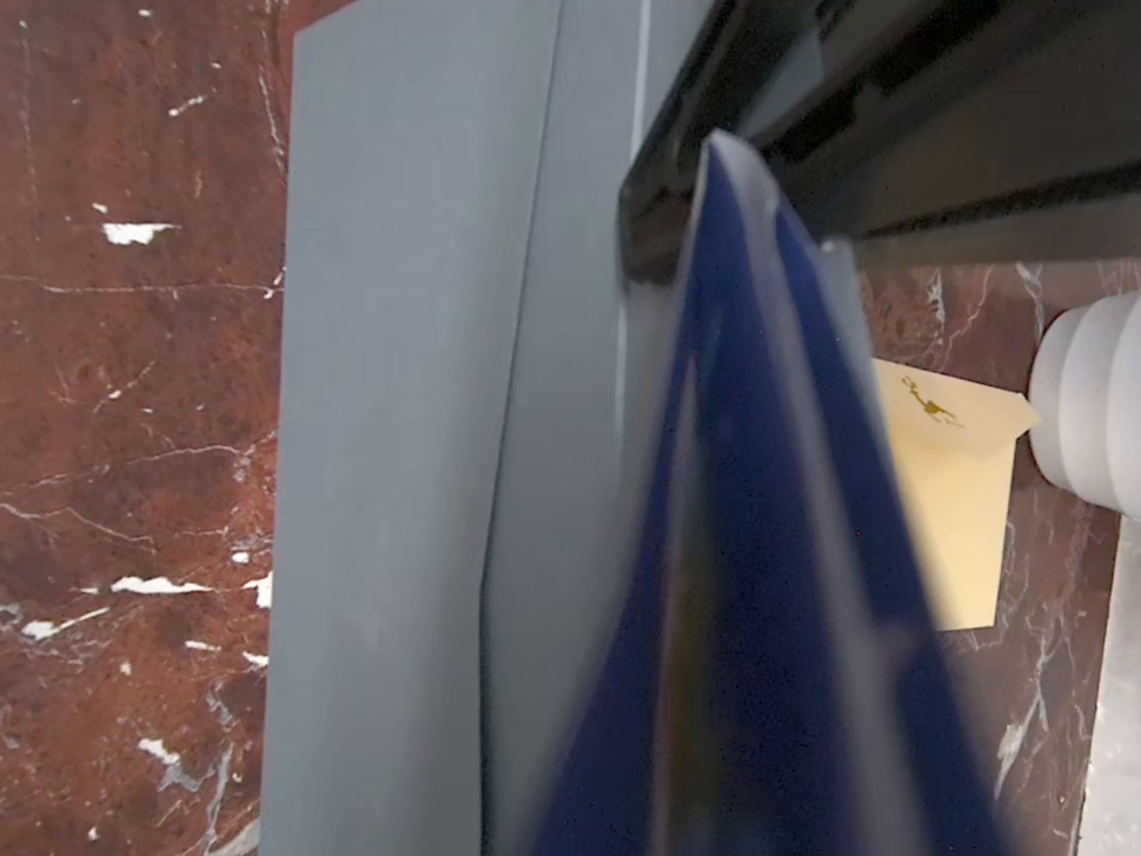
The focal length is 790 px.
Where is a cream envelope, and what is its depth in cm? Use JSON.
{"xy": [949, 422], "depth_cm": 36.4}
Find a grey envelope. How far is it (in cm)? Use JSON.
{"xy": [478, 87], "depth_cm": 13.3}
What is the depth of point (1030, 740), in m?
0.44
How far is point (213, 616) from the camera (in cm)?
18.8
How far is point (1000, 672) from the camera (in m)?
0.41
